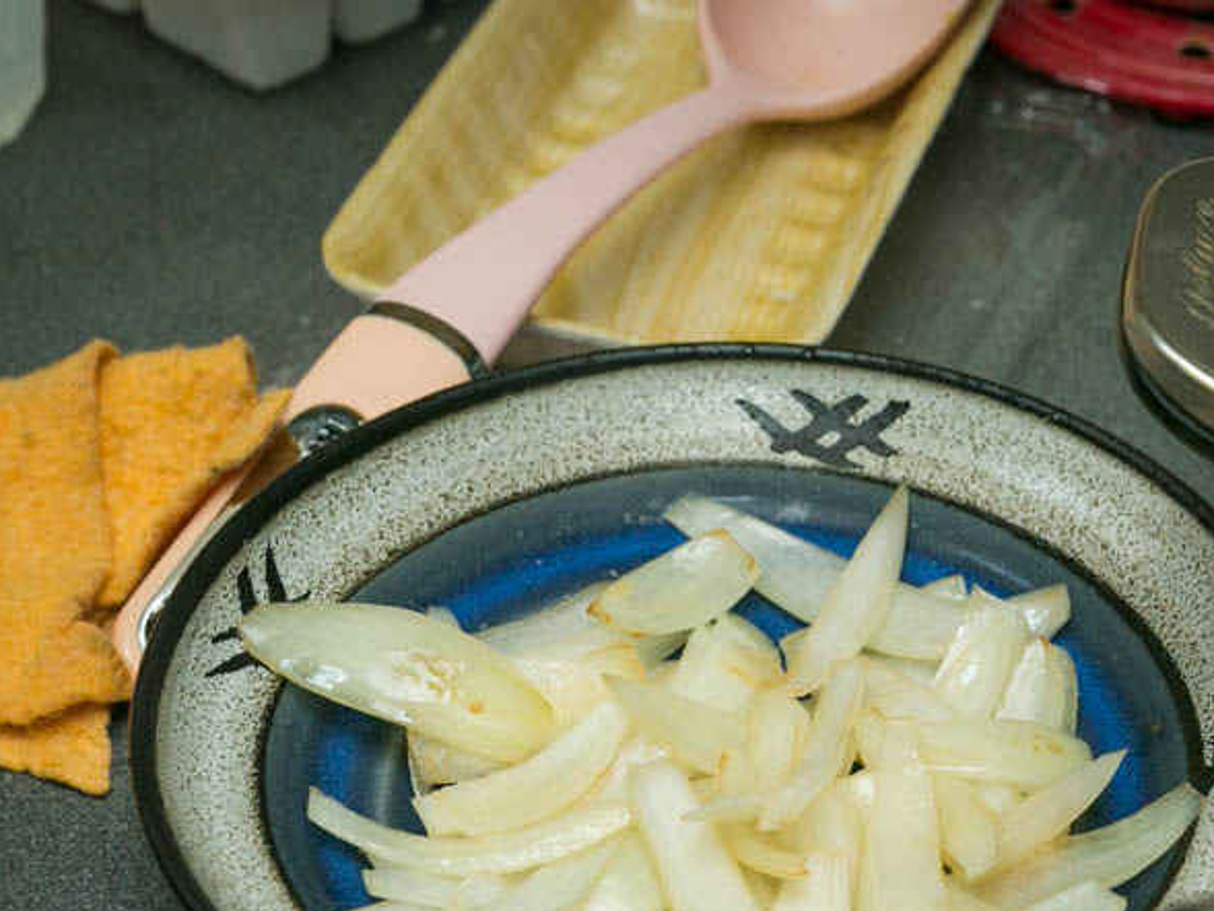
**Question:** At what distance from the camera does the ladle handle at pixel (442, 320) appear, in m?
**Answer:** roughly 0.658 meters

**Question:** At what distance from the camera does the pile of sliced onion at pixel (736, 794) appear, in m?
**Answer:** roughly 0.549 meters

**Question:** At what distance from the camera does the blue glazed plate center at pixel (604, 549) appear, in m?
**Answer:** roughly 0.619 meters

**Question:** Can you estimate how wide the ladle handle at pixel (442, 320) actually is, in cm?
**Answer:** roughly 2.7 centimeters

